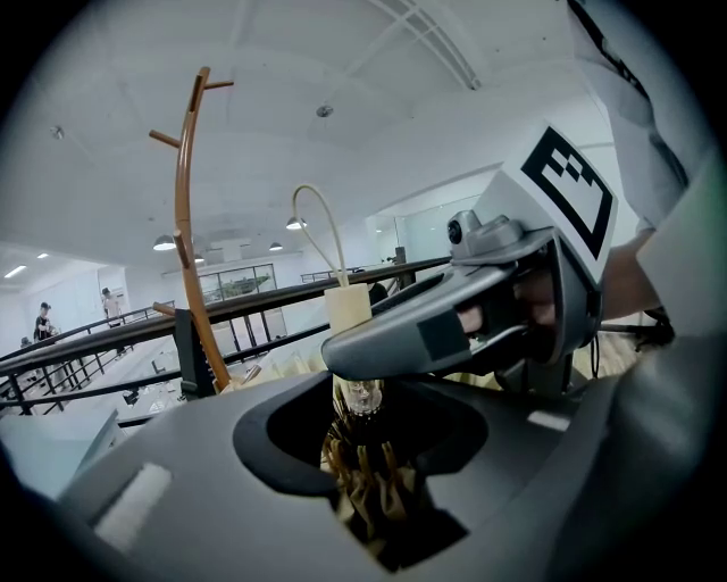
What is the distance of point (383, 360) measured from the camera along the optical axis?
78mm

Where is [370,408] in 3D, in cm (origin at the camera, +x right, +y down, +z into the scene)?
(0.5, 7.8, 10.0)

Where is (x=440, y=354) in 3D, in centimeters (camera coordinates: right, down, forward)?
(3.7, 3.1, 7.6)

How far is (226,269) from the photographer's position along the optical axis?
4.816m

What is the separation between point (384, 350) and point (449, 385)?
0.115 ft

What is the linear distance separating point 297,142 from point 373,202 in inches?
75.64

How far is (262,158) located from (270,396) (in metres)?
3.873

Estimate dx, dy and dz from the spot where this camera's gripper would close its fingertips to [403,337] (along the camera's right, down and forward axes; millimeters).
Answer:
(11, -31, -32)

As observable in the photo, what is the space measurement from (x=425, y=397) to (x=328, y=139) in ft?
11.864

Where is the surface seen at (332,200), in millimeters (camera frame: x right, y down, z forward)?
(-719, -2106, 3751)

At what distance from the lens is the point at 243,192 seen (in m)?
3.070

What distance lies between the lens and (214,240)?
4066mm

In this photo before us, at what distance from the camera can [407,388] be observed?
0.257 feet

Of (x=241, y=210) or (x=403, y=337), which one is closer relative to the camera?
(x=403, y=337)

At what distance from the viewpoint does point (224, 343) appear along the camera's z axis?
4870mm

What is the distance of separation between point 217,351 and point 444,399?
1.389 feet

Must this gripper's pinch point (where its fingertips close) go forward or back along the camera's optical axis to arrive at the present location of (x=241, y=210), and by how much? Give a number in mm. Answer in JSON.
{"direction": "forward", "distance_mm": 3455}

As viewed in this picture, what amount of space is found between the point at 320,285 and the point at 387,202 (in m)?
3.246

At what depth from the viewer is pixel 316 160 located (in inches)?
111.58

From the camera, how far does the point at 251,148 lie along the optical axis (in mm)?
2136

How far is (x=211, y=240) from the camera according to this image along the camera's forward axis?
4041 mm
